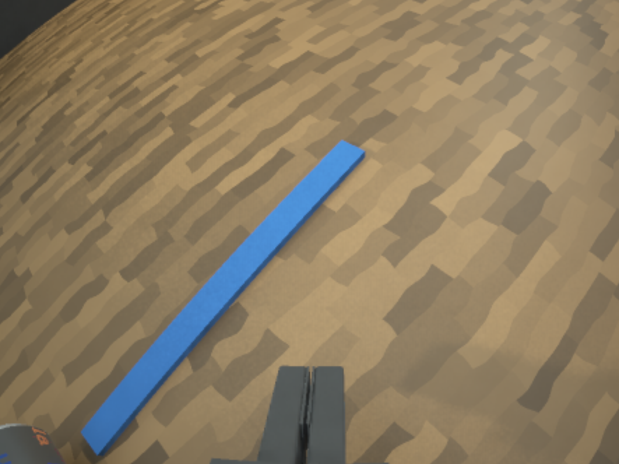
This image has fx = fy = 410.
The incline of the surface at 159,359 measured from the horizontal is 0 degrees.
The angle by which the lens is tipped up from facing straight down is 34 degrees.
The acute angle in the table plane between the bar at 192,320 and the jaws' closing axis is 51 degrees.
